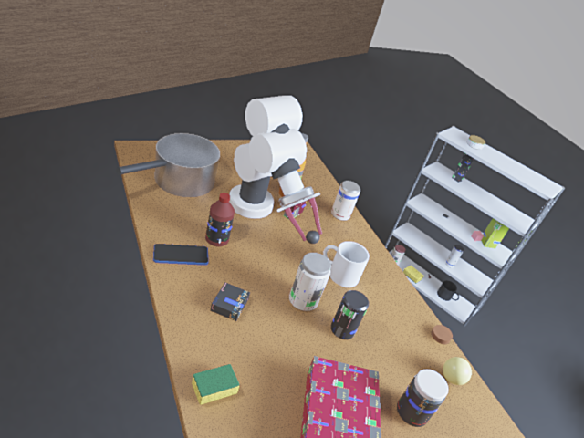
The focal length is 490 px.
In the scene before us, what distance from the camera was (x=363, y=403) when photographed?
41.46 inches

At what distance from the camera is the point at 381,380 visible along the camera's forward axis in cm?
118.9

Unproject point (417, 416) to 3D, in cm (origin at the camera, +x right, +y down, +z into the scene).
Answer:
(27.5, 43.2, 108.0)

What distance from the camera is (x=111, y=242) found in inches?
103.37

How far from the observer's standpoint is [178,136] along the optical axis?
5.344 ft

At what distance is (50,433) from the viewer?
1.809 m

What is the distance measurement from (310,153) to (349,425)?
3.842 feet

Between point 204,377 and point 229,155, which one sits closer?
point 204,377

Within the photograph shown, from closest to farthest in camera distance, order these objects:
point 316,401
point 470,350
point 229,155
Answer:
point 316,401 < point 229,155 < point 470,350

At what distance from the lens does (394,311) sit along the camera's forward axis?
138.0 centimetres

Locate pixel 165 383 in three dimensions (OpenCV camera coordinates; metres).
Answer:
(-0.529, 0.690, 2.068)

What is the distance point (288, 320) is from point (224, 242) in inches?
12.15

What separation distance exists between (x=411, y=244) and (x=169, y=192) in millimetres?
1681

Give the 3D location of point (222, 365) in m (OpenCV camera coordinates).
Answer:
(-0.158, 0.332, 1.118)

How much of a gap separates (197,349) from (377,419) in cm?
42.6

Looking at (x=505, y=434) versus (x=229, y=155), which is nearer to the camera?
(x=505, y=434)

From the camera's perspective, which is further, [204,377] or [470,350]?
[470,350]

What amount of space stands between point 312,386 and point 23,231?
2.080m

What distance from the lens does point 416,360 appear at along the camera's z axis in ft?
4.133

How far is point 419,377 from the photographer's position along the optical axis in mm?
1069

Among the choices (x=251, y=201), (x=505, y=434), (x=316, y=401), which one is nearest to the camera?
(x=316, y=401)

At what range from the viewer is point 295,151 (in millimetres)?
1355

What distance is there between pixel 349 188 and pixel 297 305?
1.556 ft
